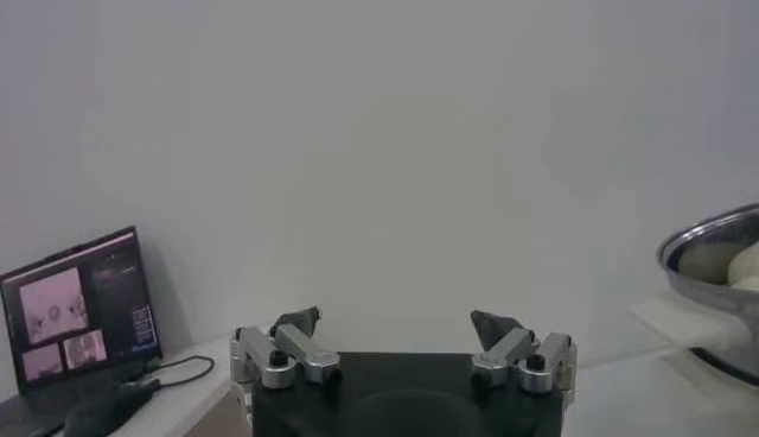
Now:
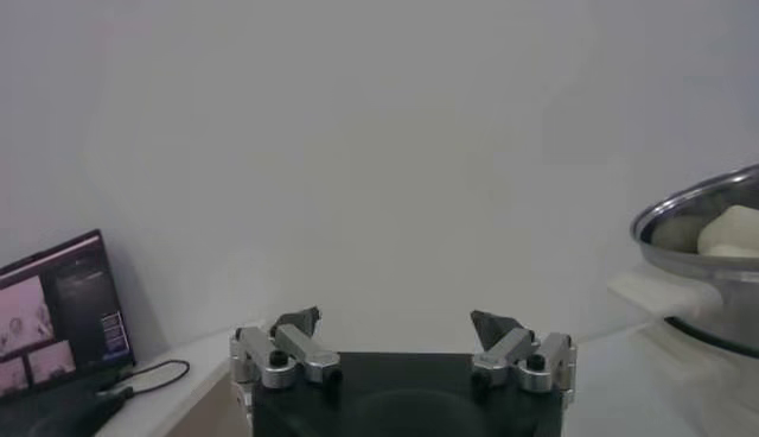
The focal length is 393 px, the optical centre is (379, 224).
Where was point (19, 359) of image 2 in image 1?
[55, 344]
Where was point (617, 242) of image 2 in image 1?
[643, 265]
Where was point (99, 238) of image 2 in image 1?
[133, 234]
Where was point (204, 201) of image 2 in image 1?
[234, 203]
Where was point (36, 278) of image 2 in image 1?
[74, 269]
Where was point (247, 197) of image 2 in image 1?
[275, 202]
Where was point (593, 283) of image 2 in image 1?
[616, 304]
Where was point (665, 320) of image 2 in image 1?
[691, 350]
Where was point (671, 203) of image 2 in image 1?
[701, 230]
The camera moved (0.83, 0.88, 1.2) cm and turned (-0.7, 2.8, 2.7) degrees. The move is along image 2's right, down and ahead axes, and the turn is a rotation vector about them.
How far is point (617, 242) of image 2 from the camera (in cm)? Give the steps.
Match in image 1: (643, 265)
Lens distortion: small
Corrected for the turn = (643, 265) rotated by (0.7, -2.8, -2.7) degrees = (617, 247)
Parallax in y = 247 - 242 = 5 px, too small to triangulate
Depth ≈ 61.8 cm
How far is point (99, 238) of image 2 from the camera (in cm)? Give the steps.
Match in image 1: (133, 234)
Lens distortion: small
Corrected for the turn = (133, 234) rotated by (0.7, -2.8, -2.7) degrees = (106, 242)
Parallax in x = 106 - 99 = 7 px, too small to triangulate
Depth ≈ 73.2 cm
